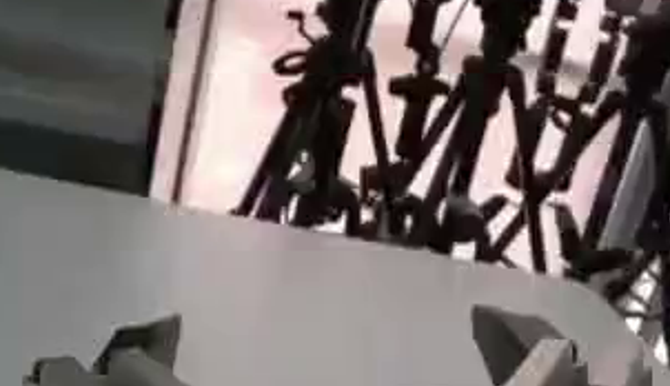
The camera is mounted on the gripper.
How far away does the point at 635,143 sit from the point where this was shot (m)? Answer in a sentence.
The depth of the point at 635,143 is 1.264 meters.
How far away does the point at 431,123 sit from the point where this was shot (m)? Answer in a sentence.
The depth of the point at 431,123 is 1.237 meters.
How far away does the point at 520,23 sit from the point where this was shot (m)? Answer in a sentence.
The depth of the point at 520,23 is 1.193 meters.
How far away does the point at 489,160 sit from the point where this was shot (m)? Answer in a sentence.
The depth of the point at 489,160 is 1.362 meters.
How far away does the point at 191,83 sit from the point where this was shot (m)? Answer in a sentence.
The depth of the point at 191,83 is 1.358 meters.
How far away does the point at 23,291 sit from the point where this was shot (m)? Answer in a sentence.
The depth of the point at 23,291 is 0.399 meters.
